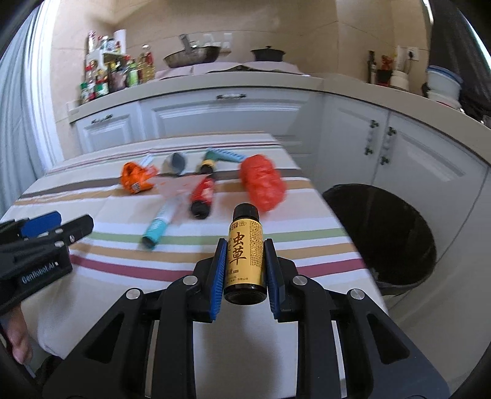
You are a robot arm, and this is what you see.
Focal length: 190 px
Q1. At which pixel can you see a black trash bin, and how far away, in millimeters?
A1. (384,233), 367 millimeters

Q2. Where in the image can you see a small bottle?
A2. (245,255)

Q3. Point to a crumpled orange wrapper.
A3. (137,180)

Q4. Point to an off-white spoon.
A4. I don't see an off-white spoon.

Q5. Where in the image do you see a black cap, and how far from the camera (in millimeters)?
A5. (201,210), 186 millimeters

